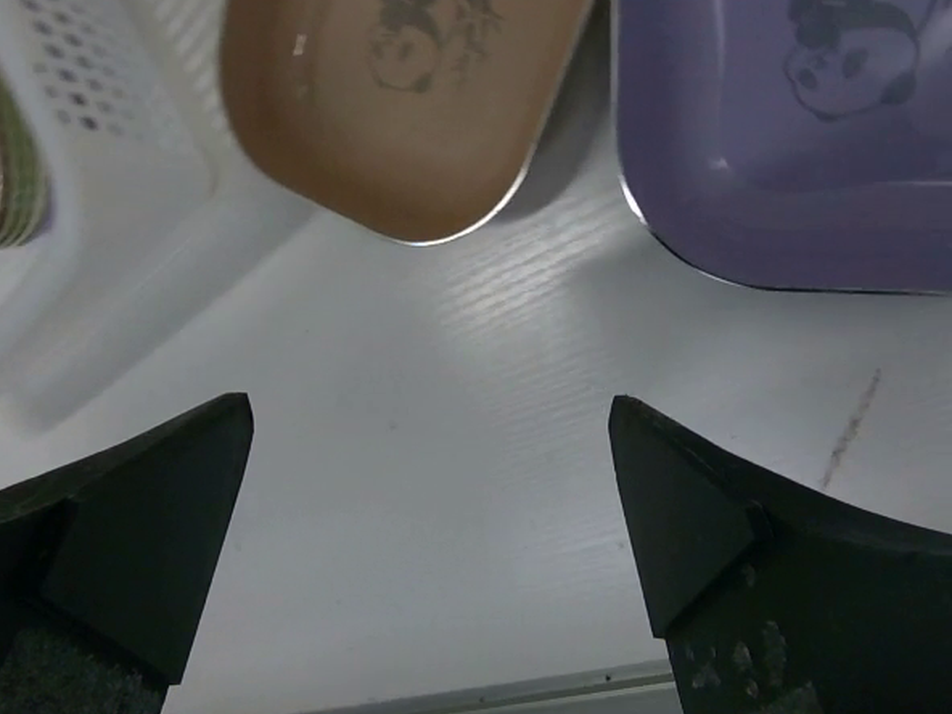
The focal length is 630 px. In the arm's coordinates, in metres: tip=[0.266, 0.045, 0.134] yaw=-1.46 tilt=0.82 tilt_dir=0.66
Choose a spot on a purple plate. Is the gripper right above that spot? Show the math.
Purple plate: pixel (785, 74)
Where the gripper would land: (580, 330)
Error right in the image: about 0.064 m
Error up in the image: about 0.088 m
Image right, in the arm's axes = (cos(yaw), sin(yaw)) = (cos(-1.46), sin(-1.46)) = (0.111, -0.994)
Image up, in the arm's axes = (-sin(yaw), cos(yaw)) = (0.994, 0.111)
Move = error right * image right + error up * image up = 0.064 * (0.111, -0.994) + 0.088 * (0.994, 0.111) = (0.095, -0.054) m
Goal = tip + move = (0.266, 0.045) + (0.095, -0.054) = (0.361, -0.009) m
Length of the move = sqrt(0.095^2 + (-0.054)^2) = 0.109 m
Lined up (within 0.02 m)? 0.109 >= 0.02, so no
